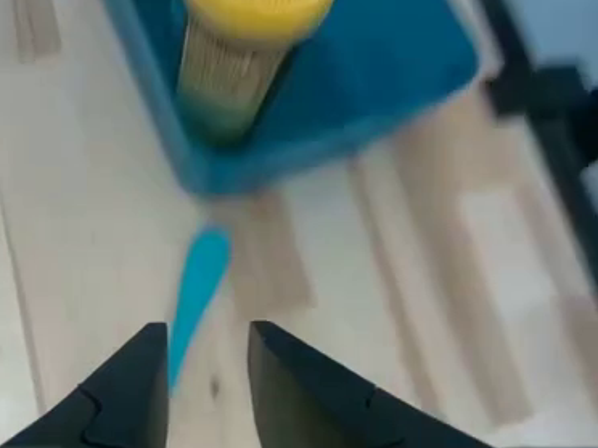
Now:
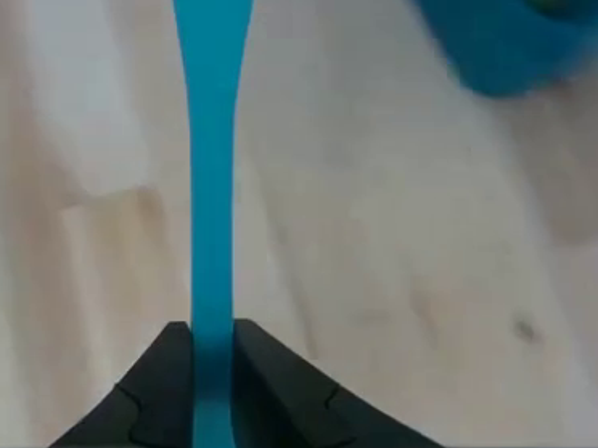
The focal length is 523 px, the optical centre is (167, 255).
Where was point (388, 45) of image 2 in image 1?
[129, 142]
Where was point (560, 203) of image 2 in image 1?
[245, 285]
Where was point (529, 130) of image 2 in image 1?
[228, 226]
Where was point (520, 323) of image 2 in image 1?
[212, 382]
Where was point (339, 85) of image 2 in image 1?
[87, 170]
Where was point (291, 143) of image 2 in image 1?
[40, 215]
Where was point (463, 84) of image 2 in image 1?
[183, 183]
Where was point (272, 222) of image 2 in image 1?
[16, 285]
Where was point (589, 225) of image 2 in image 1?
[264, 305]
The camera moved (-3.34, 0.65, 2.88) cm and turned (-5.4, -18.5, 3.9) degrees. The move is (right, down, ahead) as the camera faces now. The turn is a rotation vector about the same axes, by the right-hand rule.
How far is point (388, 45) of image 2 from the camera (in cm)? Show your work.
Same point in image 1: (129, 142)
Lens distortion: small
Corrected for the turn = (129, 142) rotated by (5.4, 18.5, -3.9) degrees = (292, 82)
Shift in x = 292 − 388 = -96 px
Pixels from centre = 292 − 167 = 125 px
Depth = (focal length × move right − pixels from centre × move ahead) / shift = (523 × (-3.34) − 125 × 2.88) / (-96) = (-1746.82 − 360) / (-96) = -2106.82 / (-96) = 21.9 cm
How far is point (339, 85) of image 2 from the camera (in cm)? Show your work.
Same point in image 1: (87, 170)
Lens distortion: small
Corrected for the turn = (87, 170) rotated by (5.4, 18.5, -3.9) degrees = (250, 118)
Shift in x = 250 − 339 = -89 px
Pixels from centre = 250 − 167 = 83 px
Depth = (focal length × move right − pixels from centre × move ahead) / shift = (523 × (-3.34) − 83 × 2.88) / (-89) = (-1746.82 − 239.04) / (-89) = -1985.86 / (-89) = 22.3 cm
